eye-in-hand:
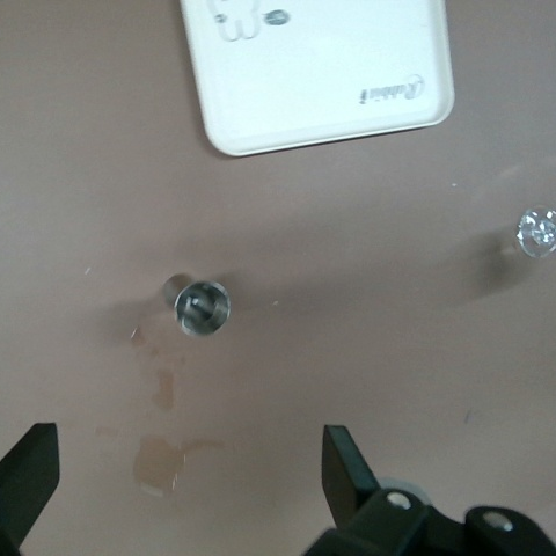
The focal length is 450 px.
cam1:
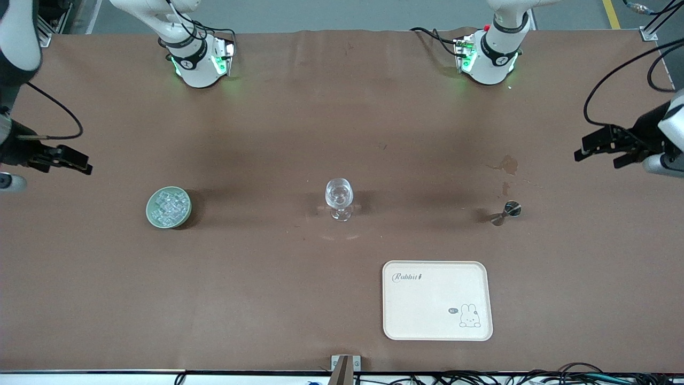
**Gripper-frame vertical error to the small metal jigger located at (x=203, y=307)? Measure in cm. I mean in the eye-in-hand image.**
up: 2.1 centimetres

